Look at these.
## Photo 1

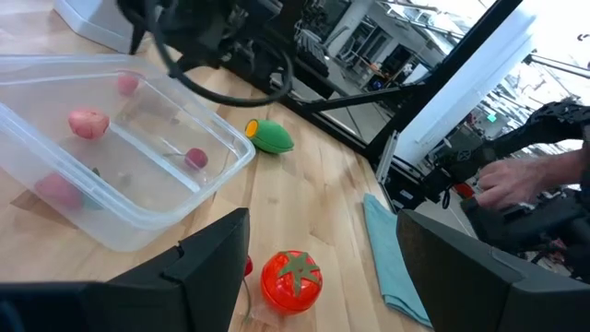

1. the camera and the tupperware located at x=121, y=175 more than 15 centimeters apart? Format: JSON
{"result": true}
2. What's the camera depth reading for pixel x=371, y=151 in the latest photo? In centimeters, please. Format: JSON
{"result_cm": 81.9}
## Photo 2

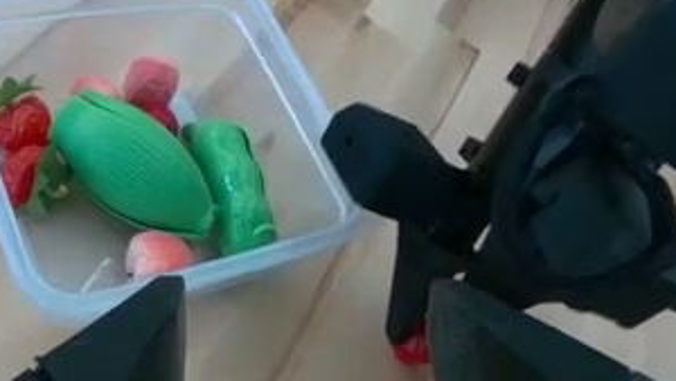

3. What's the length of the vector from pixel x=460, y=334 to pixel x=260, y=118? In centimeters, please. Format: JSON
{"result_cm": 33.1}
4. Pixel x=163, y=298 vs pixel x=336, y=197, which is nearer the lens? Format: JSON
{"result": "pixel x=163, y=298"}
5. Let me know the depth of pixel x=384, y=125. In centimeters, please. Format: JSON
{"result_cm": 32.8}
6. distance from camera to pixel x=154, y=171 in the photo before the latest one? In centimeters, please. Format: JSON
{"result_cm": 31.5}
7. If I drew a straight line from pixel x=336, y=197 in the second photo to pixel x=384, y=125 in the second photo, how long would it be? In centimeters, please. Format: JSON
{"result_cm": 6.1}
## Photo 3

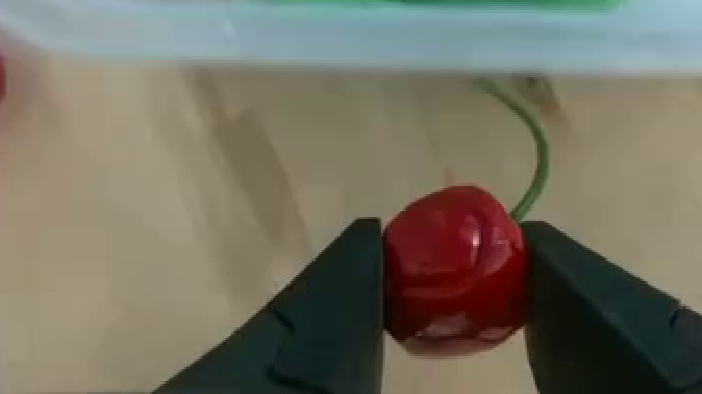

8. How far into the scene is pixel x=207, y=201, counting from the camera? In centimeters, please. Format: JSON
{"result_cm": 15.9}
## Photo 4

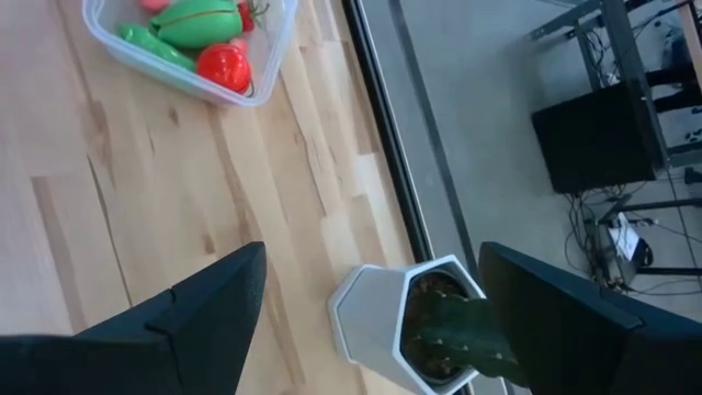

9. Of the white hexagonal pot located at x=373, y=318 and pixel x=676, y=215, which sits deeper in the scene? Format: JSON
{"result": "pixel x=676, y=215"}
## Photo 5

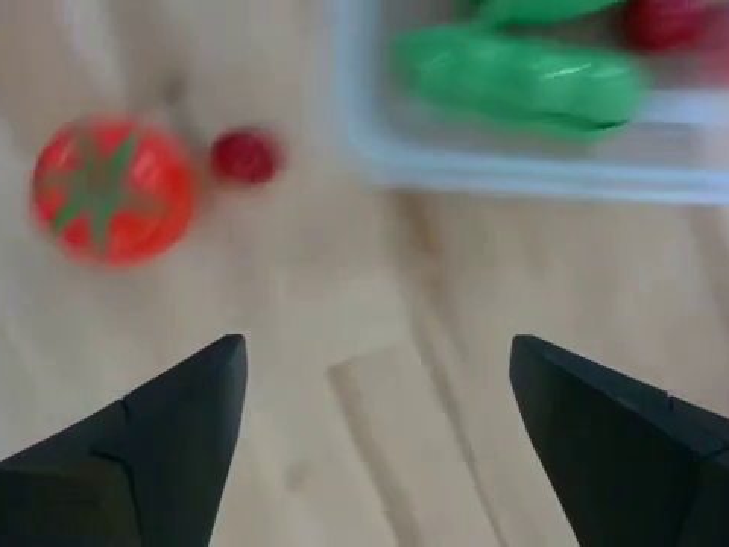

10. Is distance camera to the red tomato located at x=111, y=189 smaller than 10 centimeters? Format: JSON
{"result": false}
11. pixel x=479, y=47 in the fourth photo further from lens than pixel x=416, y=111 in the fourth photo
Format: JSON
{"result": true}
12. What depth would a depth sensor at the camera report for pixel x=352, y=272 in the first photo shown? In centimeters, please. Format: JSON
{"result_cm": 39.7}
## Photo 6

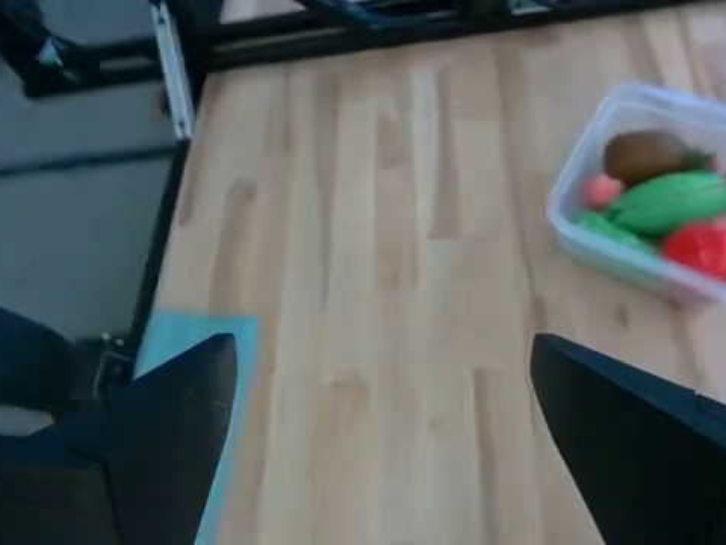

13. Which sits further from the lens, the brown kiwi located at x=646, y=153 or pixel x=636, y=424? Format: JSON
{"result": "brown kiwi located at x=646, y=153"}
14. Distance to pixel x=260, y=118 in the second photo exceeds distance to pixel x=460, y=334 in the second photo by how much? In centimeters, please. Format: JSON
{"result_cm": 32.0}
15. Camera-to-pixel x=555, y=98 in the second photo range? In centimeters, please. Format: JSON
{"result_cm": 30.6}
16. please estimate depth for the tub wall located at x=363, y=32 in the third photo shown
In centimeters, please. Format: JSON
{"result_cm": 12.0}
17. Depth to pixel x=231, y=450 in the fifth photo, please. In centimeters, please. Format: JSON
{"result_cm": 9.5}
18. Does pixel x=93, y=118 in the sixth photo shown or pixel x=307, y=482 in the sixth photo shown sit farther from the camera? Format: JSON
{"result": "pixel x=93, y=118 in the sixth photo shown"}
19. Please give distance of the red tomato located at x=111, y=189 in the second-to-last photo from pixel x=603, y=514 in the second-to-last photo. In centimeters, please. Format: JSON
{"result_cm": 16.6}
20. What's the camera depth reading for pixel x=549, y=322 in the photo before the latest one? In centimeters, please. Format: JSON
{"result_cm": 21.5}
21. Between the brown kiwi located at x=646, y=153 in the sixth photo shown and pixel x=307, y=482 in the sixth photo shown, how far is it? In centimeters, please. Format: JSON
{"result_cm": 41.4}
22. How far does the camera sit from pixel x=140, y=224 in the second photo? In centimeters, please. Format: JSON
{"result_cm": 34.8}
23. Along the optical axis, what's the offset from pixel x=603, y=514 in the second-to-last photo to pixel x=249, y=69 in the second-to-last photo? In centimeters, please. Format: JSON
{"result_cm": 12.2}
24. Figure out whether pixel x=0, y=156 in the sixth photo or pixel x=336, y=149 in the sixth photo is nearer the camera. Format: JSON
{"result": "pixel x=336, y=149 in the sixth photo"}
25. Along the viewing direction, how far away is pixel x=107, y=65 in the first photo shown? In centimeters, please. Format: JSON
{"result_cm": 27.8}
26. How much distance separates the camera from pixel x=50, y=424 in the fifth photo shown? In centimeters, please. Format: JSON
{"result_cm": 23.0}
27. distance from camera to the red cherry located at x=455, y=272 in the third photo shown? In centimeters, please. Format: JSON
{"result_cm": 9.5}
